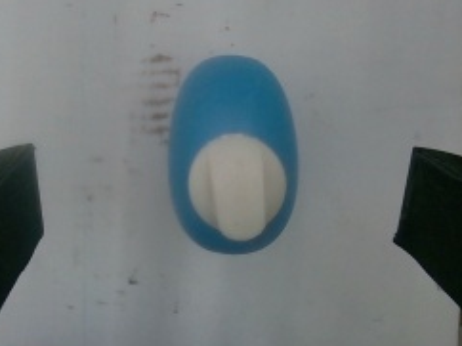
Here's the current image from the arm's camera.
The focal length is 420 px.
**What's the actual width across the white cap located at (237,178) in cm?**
3.3

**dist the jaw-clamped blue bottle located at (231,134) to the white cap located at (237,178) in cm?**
1.8

